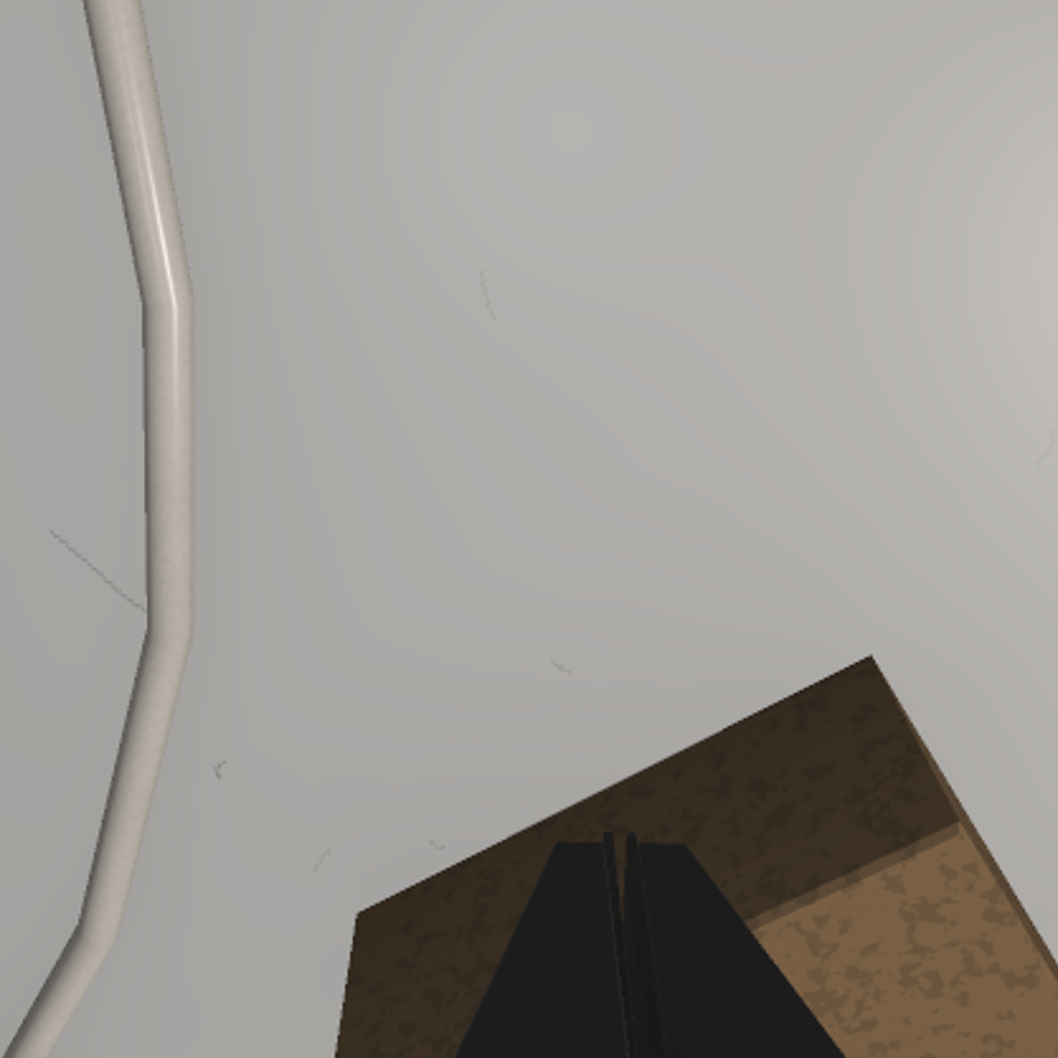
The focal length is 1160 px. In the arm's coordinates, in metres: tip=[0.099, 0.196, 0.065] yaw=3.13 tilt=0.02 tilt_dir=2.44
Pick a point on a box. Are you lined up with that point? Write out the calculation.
Box: pixel (808, 879)
Going straight down, the gripper lands at: (568, 499)
Error right in the image ≈ 0.025 m
Error up in the image ≈ -0.032 m
Image right, in the arm's axes = (cos(yaw), sin(yaw)) = (cos(3.13), sin(3.13)) = (-1.000, 0.012)
Image up, in the arm's axes = (-sin(yaw), cos(yaw)) = (-0.012, -1.000)
Move = error right * image right + error up * image up = 0.025 * (-1.000, 0.012) + (-0.032) * (-0.012, -1.000) = (-0.025, 0.032) m
Goal = tip + move = (0.099, 0.196) + (-0.025, 0.032) = (0.074, 0.228) m
Length of the move = sqrt((-0.025)^2 + 0.032^2) = 0.041 m
Lined up (within 0.02 m)? 0.041 >= 0.02, so no
